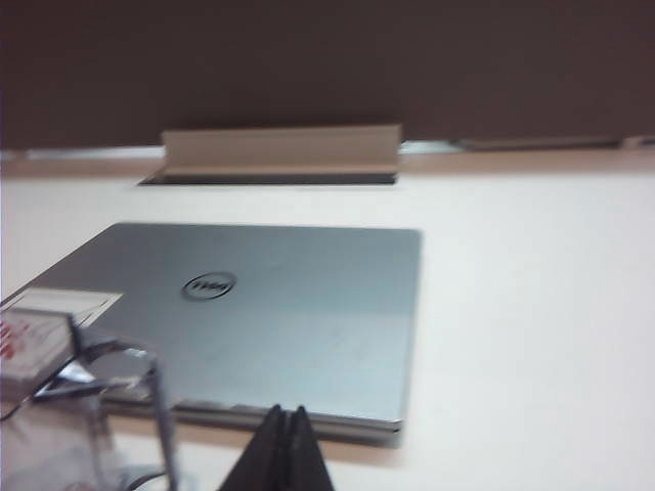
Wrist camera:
depth of point (383, 419)
(in millimeters)
241 millimeters.

If I'm looking through this camera, how far away is point (258, 56), in millimeters?
667 millimeters.

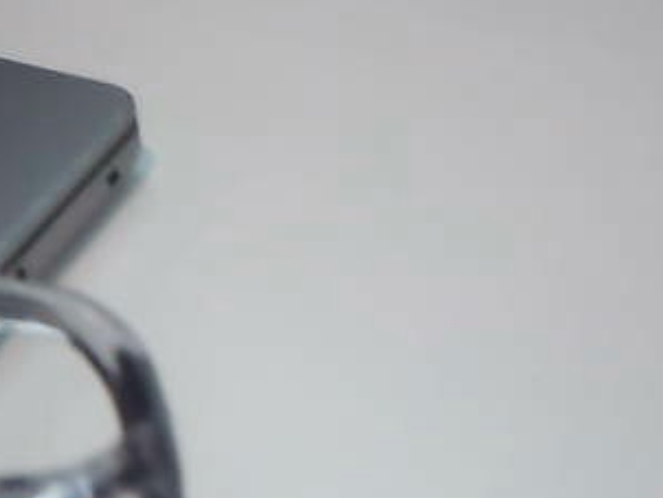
depth of point (459, 165)
(in millimeters)
261 millimeters.

If I'm looking through this camera, how far away is point (620, 249), in millimeters?
238 millimeters.

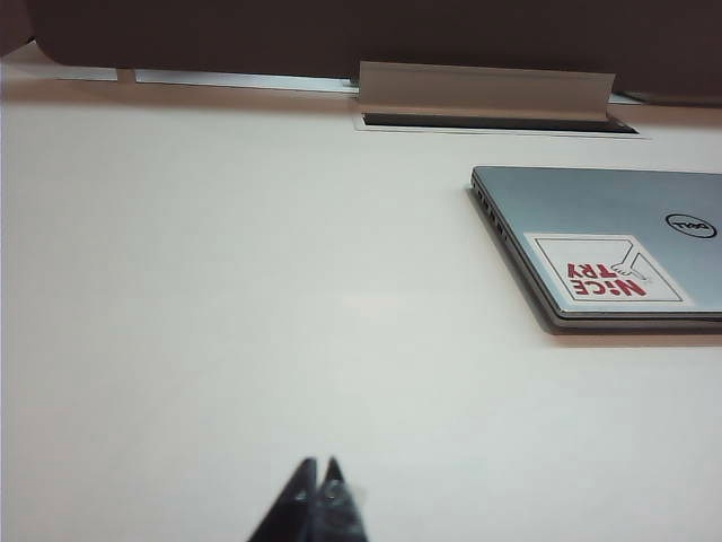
depth of point (561, 318)
(in millimeters)
326 millimeters.

If I'm looking through this camera, how far away is point (401, 453), in millimeters?
251 millimeters.

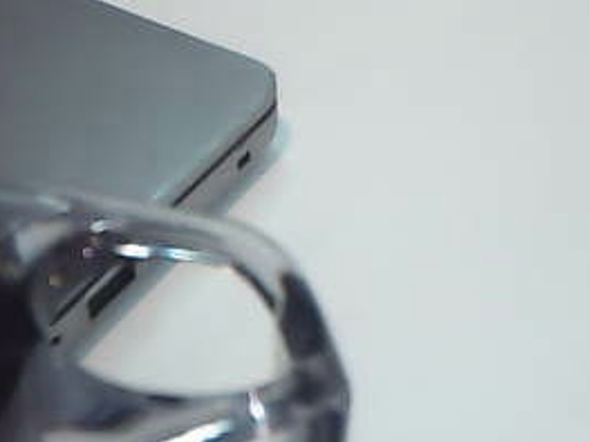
depth of point (101, 263)
(in millimeters)
210 millimeters.

If I'm looking through this camera, how far away is point (390, 360), in millimeters?
206 millimeters.

